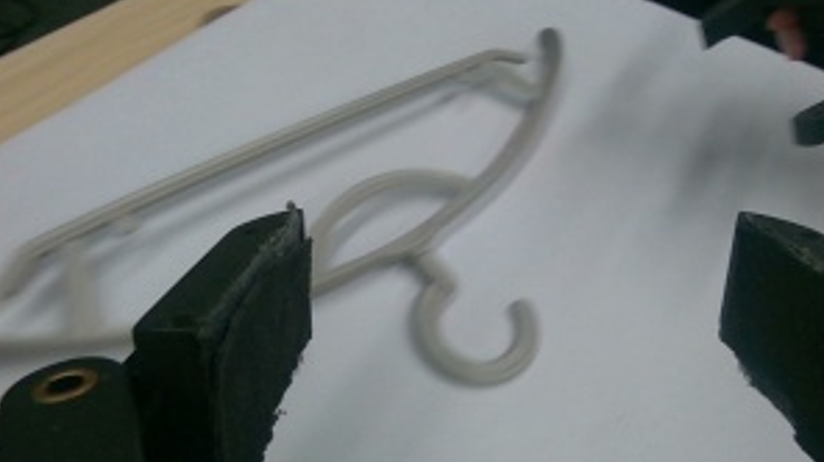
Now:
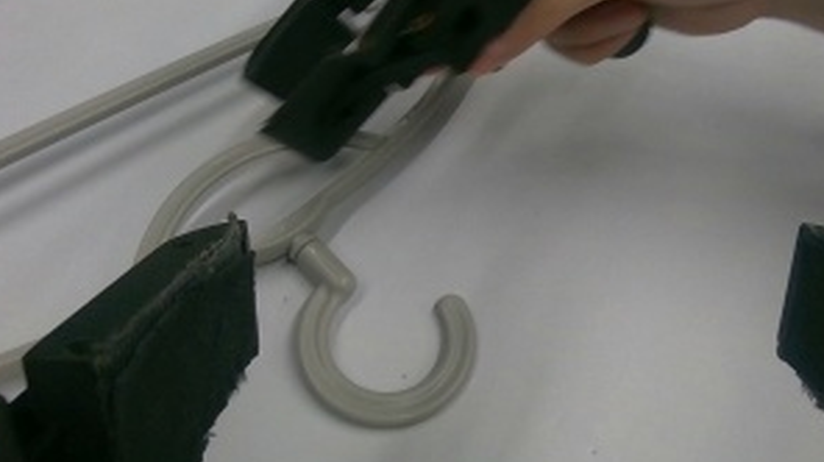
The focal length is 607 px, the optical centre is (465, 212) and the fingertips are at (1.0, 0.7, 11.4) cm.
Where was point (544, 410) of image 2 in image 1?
[586, 385]
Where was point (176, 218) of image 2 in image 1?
[325, 229]
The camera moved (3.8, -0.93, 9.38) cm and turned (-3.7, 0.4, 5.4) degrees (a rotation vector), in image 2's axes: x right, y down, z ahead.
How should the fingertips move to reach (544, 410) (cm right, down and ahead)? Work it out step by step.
Same point in image 1: (586, 385)
Lens distortion: small
Without the rotation = (586, 385) rotated by (3.7, -0.4, -5.4) degrees = (593, 332)
Parallax in y = 332 - 410 = -78 px
Pixels from centre = 332 - 212 = 120 px
Depth = (focal length · move down - pixels from centre · move ahead) / parallax = (607 · (-0.93) - 120 · 9.38) / (-78) = (-564.51 - 1125.6) / (-78) = -1690.11 / (-78) = 21.7 cm
Right of the camera = (x - centre x) · depth / focal length = (544 - 465) · 21.7 / 607 = 2.8 cm
Down from the camera = (y - centre y) · depth / focal length = (410 - 212) · 21.7 / 607 = 7.1 cm
Offset = (right, down, depth) - fingertips = (2.8, 7.1, 21.7) - (1.0, 0.7, 11.4) = (1.8, 6.4, 10.3) cm
If I closed now, would that point be between the fingertips? no
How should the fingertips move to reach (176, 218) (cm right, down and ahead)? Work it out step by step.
Same point in image 1: (325, 229)
Lens distortion: small
Without the rotation = (325, 229) rotated by (3.7, -0.4, -5.4) degrees = (321, 203)
Parallax in x = 321 - 176 = 145 px
Pixels from centre = 321 - 465 = -144 px
Depth = (focal length · move right - pixels from centre · move ahead) / parallax = (607 · 3.8 - (-144) · 9.38) / 145 = (2306.6 - (-1350.72)) / 145 = 3657.32 / 145 = 25.2 cm
Right of the camera = (x - centre x) · depth / focal length = (176 - 465) · 25.2 / 607 = -12.0 cm
Down from the camera = (y - centre y) · depth / focal length = (218 - 212) · 25.2 / 607 = 0.2 cm
Offset = (right, down, depth) - fingertips = (-12.0, 0.2, 25.2) - (1.0, 0.7, 11.4) = (-13.0, -0.5, 13.8) cm
If I closed now, would that point be between the fingertips? no
